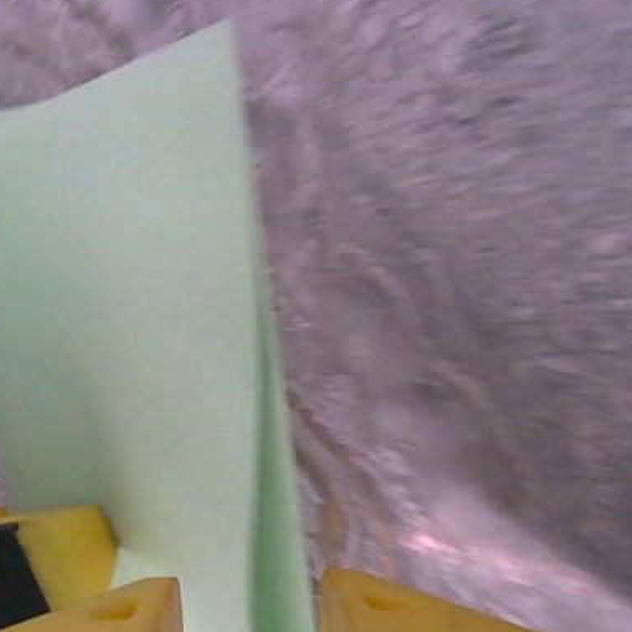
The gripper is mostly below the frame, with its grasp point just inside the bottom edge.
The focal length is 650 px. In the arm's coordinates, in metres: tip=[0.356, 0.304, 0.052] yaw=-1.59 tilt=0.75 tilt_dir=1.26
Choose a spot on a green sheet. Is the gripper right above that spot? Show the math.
Green sheet: pixel (101, 209)
Where the gripper would land: (373, 518)
Gap right in the picture ≈ -0.068 m
Gap up in the picture ≈ 0.055 m
Picture right, in the arm's axes = (cos(yaw), sin(yaw)) = (cos(-1.59), sin(-1.59)) = (-0.019, -1.000)
Picture up, in the arm's axes = (-sin(yaw), cos(yaw)) = (1.000, -0.019)
Move = gap right × picture right + gap up × picture up = -0.068 × (-0.019, -1.000) + 0.055 × (1.000, -0.019) = (0.056, 0.067) m
Target = tip + move = (0.356, 0.304) + (0.056, 0.067) = (0.412, 0.371) m
Length of the move = √(0.056² + 0.067²) = 0.087 m
Lined up (within 0.02 m)? 0.087 ≥ 0.02, so no
